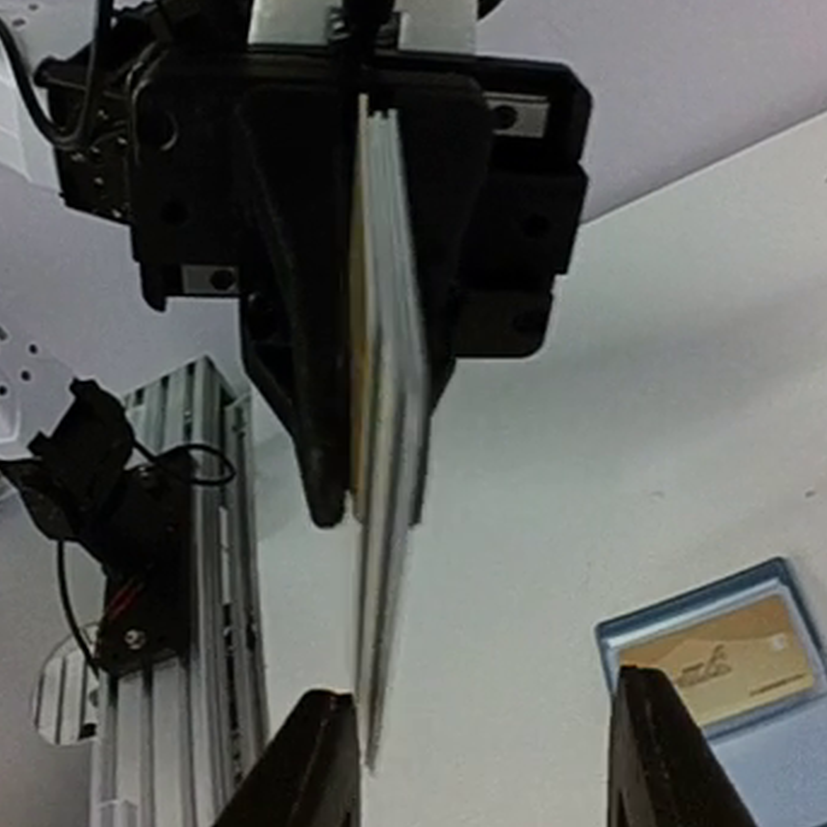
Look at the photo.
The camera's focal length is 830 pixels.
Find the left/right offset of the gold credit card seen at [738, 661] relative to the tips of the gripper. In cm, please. It comes to 12.9 cm to the right.
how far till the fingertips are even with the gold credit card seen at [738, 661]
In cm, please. Something like 17.5 cm.
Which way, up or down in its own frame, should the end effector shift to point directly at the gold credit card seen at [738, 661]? Go down.
